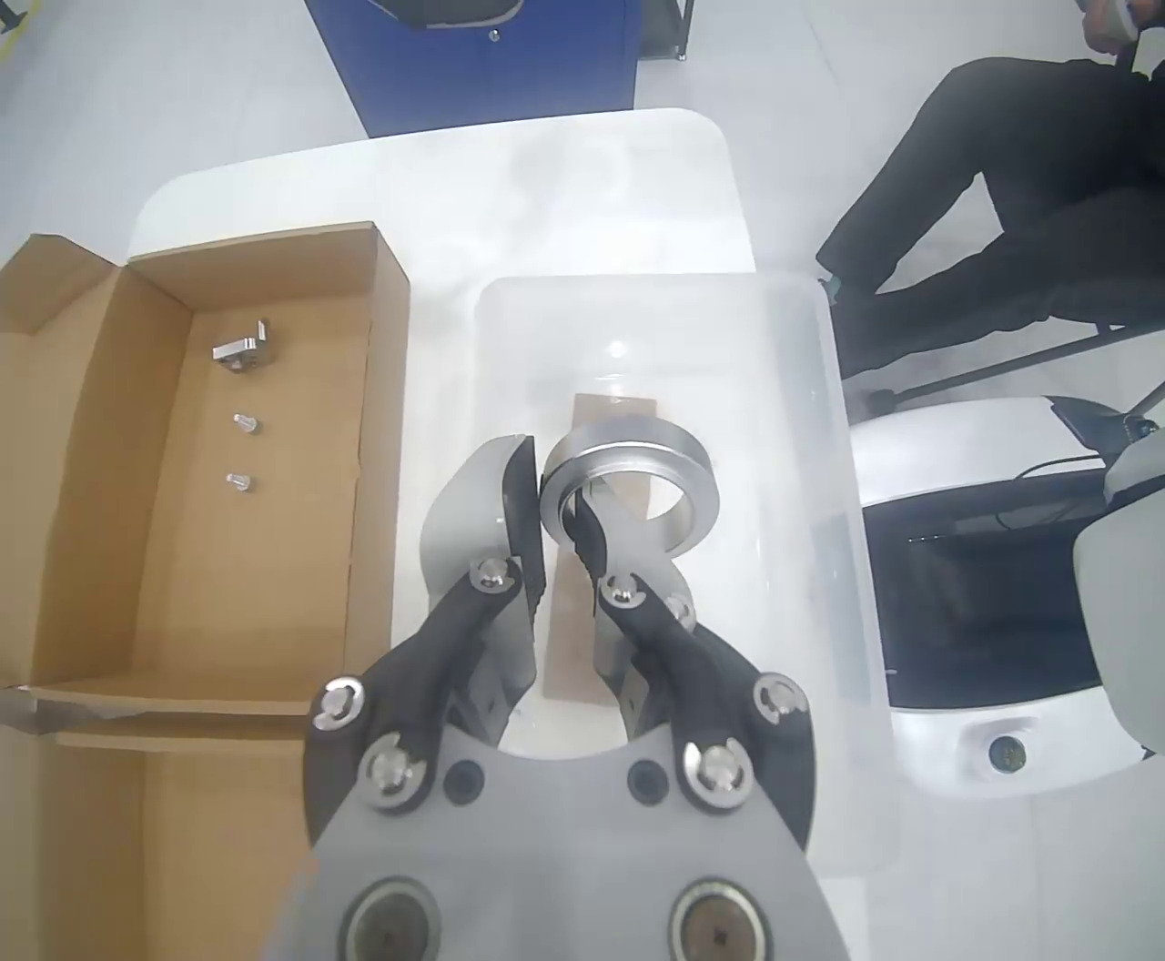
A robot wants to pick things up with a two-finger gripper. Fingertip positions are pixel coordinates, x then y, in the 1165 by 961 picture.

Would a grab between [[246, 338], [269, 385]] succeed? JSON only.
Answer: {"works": true}

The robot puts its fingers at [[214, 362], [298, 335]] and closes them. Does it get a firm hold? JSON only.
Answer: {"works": true}

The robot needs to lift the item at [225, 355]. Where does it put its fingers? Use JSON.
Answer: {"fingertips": [[215, 375], [297, 338]]}

